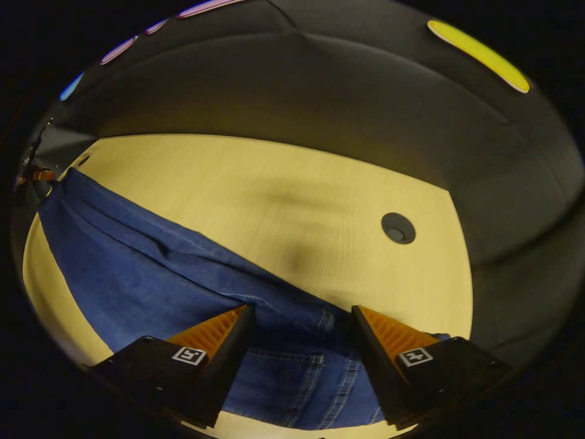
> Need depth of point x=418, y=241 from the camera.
Approximately 0.219 m
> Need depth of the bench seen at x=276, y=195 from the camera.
Approximately 0.235 m
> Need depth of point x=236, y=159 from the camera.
Approximately 0.267 m
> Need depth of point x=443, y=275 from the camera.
Approximately 0.193 m
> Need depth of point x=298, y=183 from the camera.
Approximately 0.251 m
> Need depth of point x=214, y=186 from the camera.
Approximately 0.231 m
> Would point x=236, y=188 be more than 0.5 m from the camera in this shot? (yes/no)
No
